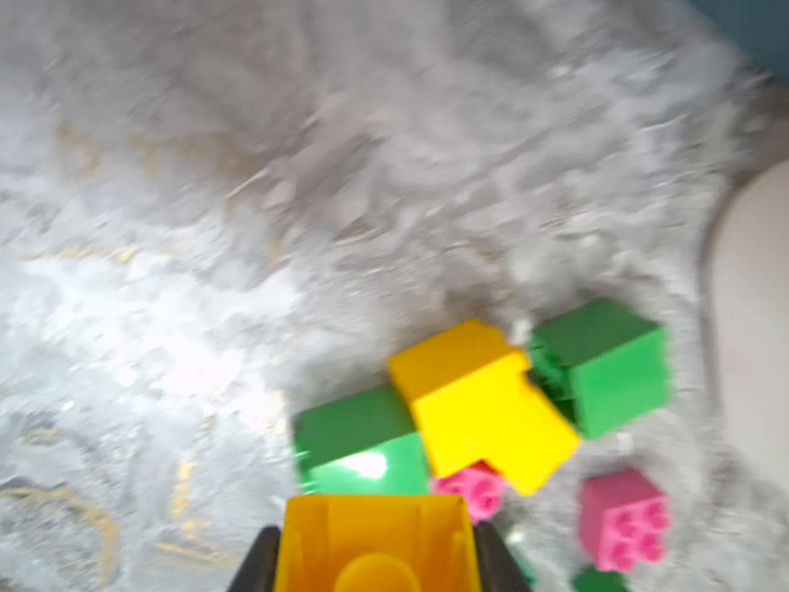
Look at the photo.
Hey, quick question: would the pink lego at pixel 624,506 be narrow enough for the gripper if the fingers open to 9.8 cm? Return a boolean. true
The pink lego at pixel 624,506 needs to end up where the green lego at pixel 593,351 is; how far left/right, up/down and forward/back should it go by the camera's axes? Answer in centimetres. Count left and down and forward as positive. +3.0, -7.0, -3.9
